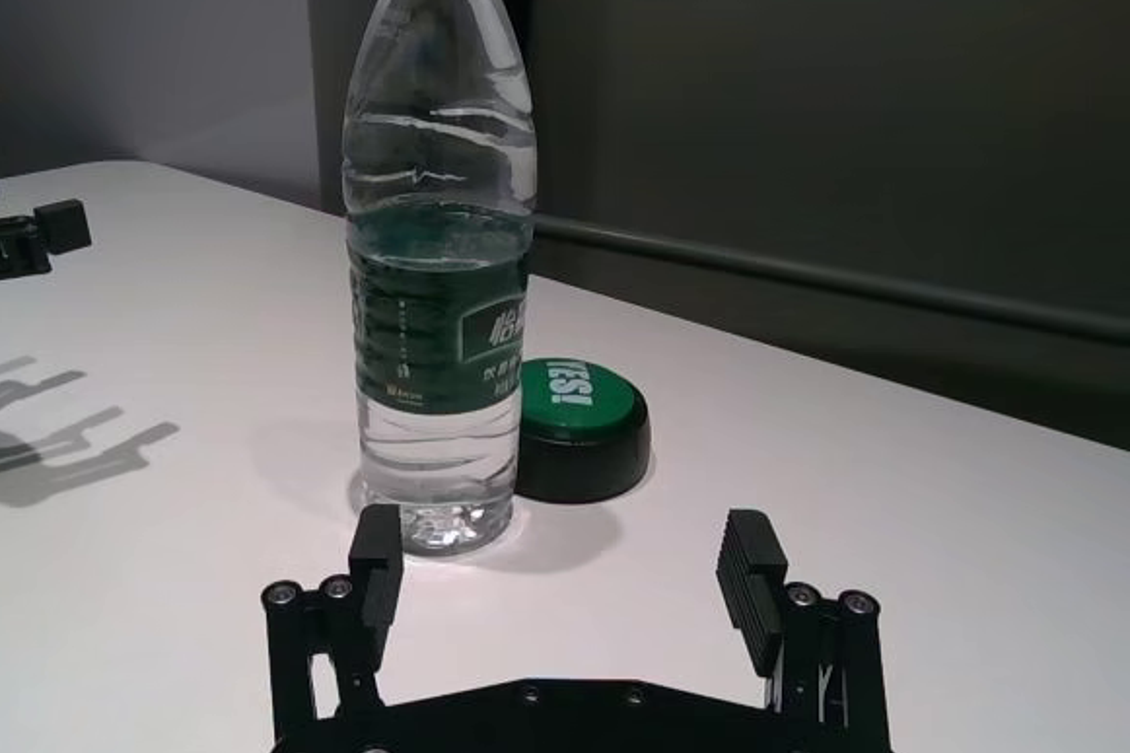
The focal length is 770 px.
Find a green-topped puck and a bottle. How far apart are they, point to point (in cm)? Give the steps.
Green-topped puck: at (582, 417), depth ≈ 32.0 cm
Bottle: at (440, 152), depth ≈ 22.4 cm
Offset across the image ≈ 9.0 cm
Depth offset = 32.0 - 22.4 = 9.6 cm
Straight-line distance = √(offset across the image² + depth offset²) = √(9.0² + 9.6²) = 13.2 cm
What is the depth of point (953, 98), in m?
0.647
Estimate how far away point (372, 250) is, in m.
0.241
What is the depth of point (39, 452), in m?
0.344
